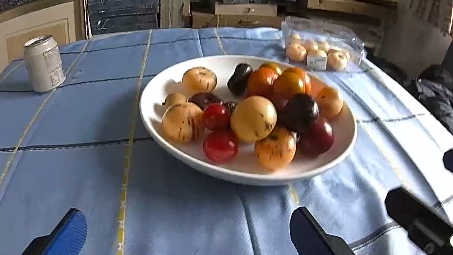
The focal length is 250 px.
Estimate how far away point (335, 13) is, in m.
1.14
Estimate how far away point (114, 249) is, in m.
0.18
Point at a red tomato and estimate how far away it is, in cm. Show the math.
Location: (220, 145)
Endpoints: (203, 149), (236, 144)
Span in pixels = √((236 - 203)² + (149 - 144)²) = 33 px
Physical span ≈ 3.1 cm
Depth = focal length · physical span / span in pixels = 250 · 3.1 / 33 = 23.5 cm
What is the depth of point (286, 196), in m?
0.22
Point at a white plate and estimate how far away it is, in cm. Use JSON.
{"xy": [248, 176], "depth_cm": 19.2}
